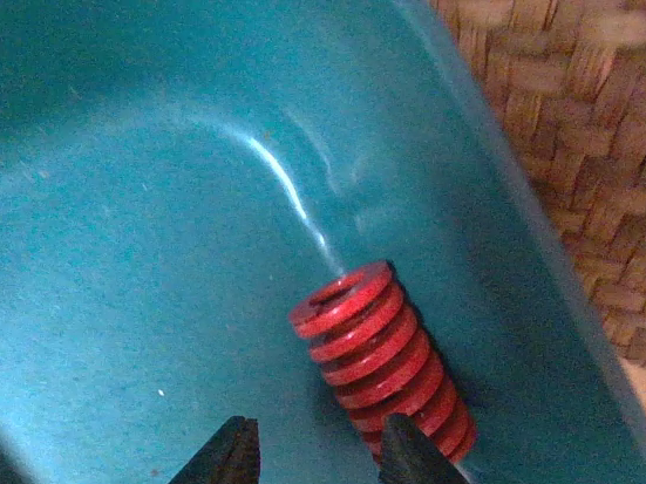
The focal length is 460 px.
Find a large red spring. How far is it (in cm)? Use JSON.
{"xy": [374, 354], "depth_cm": 10.8}
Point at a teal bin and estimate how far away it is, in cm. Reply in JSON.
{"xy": [169, 169], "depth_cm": 11.8}
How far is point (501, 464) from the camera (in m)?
0.125
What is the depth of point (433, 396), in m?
0.113
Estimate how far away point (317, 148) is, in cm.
11.2
